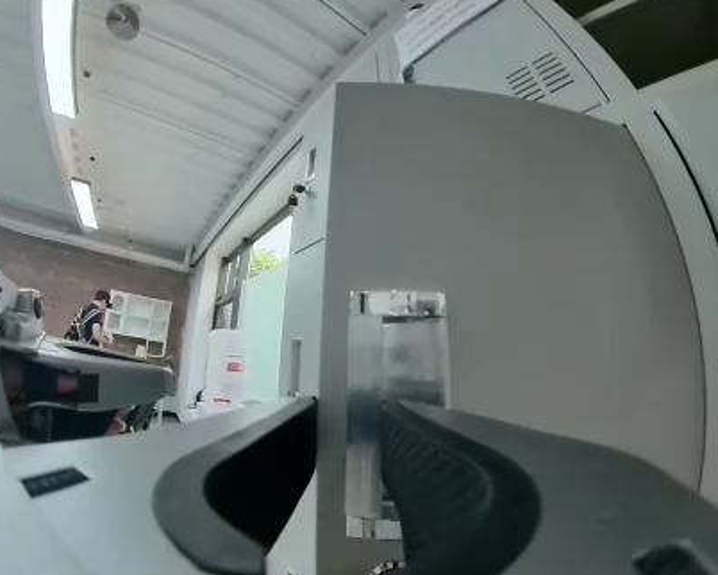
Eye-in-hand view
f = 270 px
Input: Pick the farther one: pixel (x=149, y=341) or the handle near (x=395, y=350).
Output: pixel (x=149, y=341)
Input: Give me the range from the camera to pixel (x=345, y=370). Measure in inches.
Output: 4.6
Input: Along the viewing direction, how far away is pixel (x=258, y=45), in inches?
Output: 48.4
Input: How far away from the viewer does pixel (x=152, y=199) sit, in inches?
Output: 108.4
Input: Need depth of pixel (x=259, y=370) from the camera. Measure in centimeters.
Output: 245.9
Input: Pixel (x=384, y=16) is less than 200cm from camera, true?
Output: Yes
